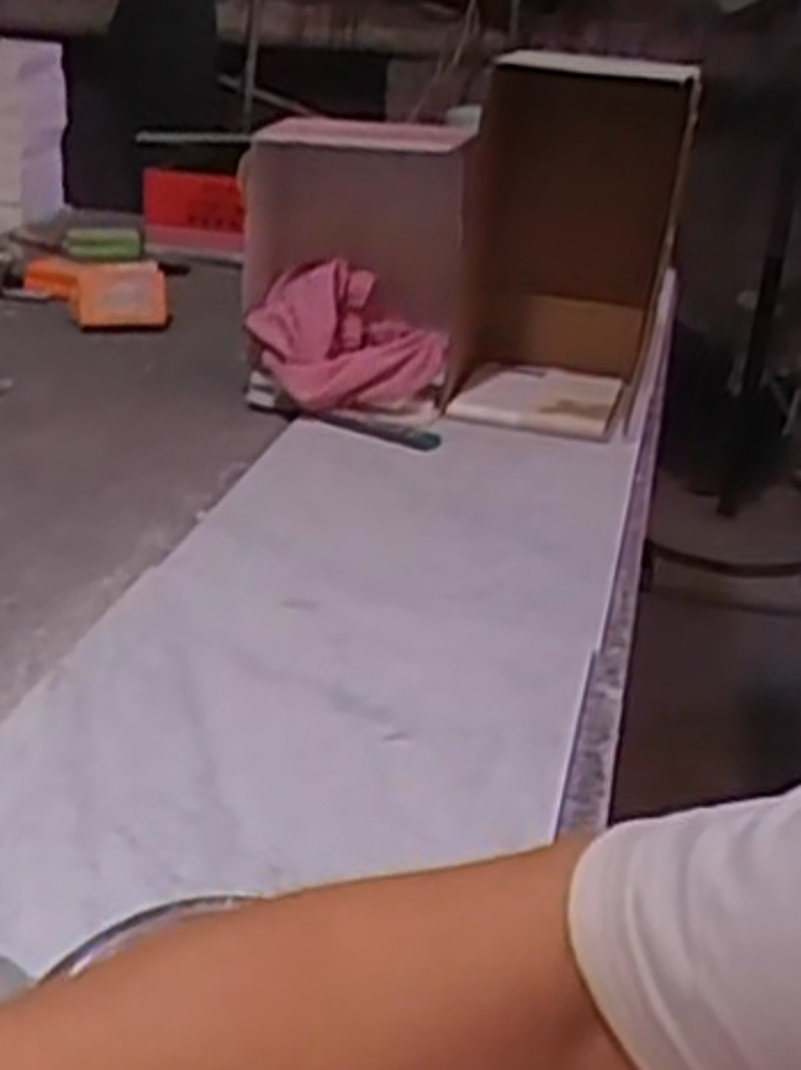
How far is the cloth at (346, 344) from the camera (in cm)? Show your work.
Edges: (249, 335), (446, 336)
Physical size ≈ 18.2 cm
Size in pixels = √((446 - 249)² + (336 - 335)²) = 197 px
Focal length ≈ 1460 px
Depth = focal length · physical size / size in pixels = 1460 · 18.2 / 197 = 134.9 cm
